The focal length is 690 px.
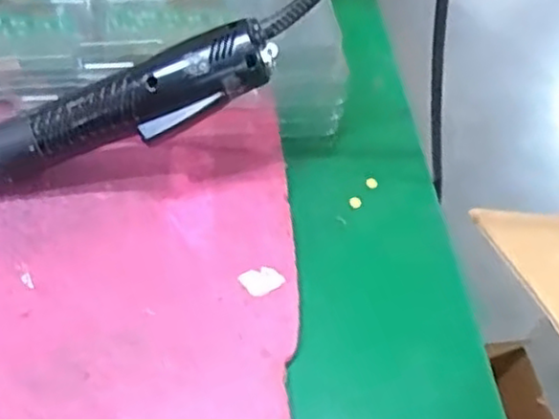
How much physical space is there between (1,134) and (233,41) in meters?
0.144

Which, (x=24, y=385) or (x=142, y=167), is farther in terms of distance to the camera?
(x=142, y=167)

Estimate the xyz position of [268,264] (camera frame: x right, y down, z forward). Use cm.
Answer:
(-0.7, 3.2, 39.8)

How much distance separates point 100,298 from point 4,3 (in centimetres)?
22.0

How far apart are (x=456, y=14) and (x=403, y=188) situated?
1.657 m

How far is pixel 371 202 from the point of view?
1.471 ft

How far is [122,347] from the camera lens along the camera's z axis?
36.1cm

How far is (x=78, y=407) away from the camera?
34.1cm

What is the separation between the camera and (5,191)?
1.330 ft

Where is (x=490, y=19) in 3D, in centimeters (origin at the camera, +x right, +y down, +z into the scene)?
(70.7, -64.0, 238.5)

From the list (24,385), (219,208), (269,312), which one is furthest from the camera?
(219,208)

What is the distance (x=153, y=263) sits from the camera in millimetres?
393

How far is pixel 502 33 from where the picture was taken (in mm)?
2325

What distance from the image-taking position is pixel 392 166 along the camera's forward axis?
466 millimetres

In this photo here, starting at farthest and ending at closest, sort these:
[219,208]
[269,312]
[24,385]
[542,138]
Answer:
[542,138], [219,208], [269,312], [24,385]

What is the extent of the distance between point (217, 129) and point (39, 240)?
0.139 m

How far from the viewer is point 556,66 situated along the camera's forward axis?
217.8 centimetres

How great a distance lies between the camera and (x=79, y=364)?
1.159 ft

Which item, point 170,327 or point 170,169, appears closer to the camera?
point 170,327

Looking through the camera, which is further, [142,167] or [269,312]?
[142,167]

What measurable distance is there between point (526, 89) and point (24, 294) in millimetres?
2067

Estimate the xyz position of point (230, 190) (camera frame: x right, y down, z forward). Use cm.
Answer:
(-3.1, -1.2, 43.1)

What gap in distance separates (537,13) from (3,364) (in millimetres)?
2293
